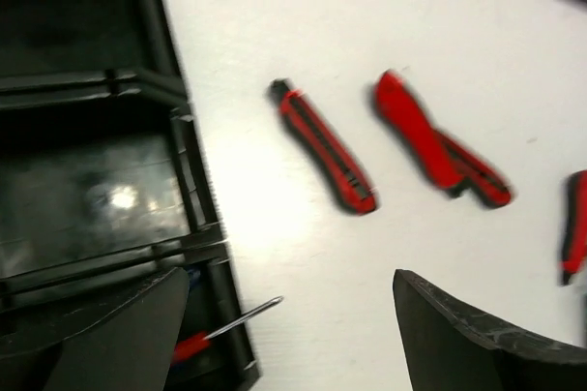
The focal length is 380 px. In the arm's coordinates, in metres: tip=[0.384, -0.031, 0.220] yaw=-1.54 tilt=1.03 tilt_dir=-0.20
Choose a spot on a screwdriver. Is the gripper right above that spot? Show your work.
Screwdriver: at (191, 345)
Spot straight below the gripper: (222, 276)
Error right in the picture: about -0.023 m
Error up in the picture: about -0.053 m
Picture right, in the arm's axes = (cos(yaw), sin(yaw)) = (cos(-1.54), sin(-1.54)) = (0.031, -1.000)
Picture up, in the arm's axes = (-sin(yaw), cos(yaw)) = (1.000, 0.031)
Move = error right * picture right + error up * picture up = -0.023 * (0.031, -1.000) + (-0.053) * (1.000, 0.031) = (-0.054, 0.021) m
Goal = tip + move = (0.384, -0.031) + (-0.054, 0.021) = (0.330, -0.010) m
Distance to move = sqrt((-0.054)^2 + 0.021^2) = 0.058 m
Lined up (within 0.02 m)? 0.058 >= 0.02, so no
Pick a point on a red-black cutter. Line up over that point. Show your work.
Red-black cutter: at (349, 181)
Spot straight below the gripper: (222, 276)
Error right in the picture: about 0.126 m
Error up in the picture: about 0.094 m
Picture right, in the arm's axes = (cos(yaw), sin(yaw)) = (cos(-1.54), sin(-1.54)) = (0.031, -1.000)
Picture up, in the arm's axes = (-sin(yaw), cos(yaw)) = (1.000, 0.031)
Move = error right * picture right + error up * picture up = 0.126 * (0.031, -1.000) + 0.094 * (1.000, 0.031) = (0.098, -0.123) m
Goal = tip + move = (0.384, -0.031) + (0.098, -0.123) = (0.482, -0.154) m
Distance to move = sqrt(0.098^2 + (-0.123)^2) = 0.157 m
Lined up before moving (within 0.02 m)? 0.157 >= 0.02, so no
